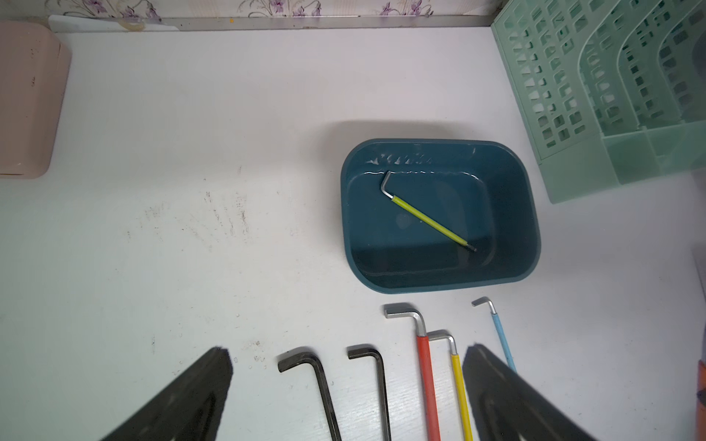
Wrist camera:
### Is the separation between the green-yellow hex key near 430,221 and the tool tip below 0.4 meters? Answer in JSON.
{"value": true}

